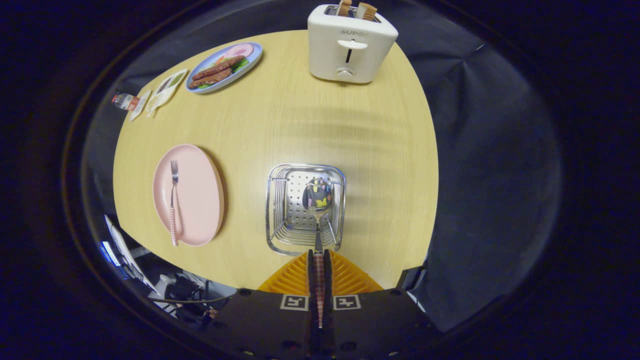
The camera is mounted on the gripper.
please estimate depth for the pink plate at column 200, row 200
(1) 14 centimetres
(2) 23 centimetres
2
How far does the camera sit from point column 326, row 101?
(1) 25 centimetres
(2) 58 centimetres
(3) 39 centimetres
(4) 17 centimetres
1
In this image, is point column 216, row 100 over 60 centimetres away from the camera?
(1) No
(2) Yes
1
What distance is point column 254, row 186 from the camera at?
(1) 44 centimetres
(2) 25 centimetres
2
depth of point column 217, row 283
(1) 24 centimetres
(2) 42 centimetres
1
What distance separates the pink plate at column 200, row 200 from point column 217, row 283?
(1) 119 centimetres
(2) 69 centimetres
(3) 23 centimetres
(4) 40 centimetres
3
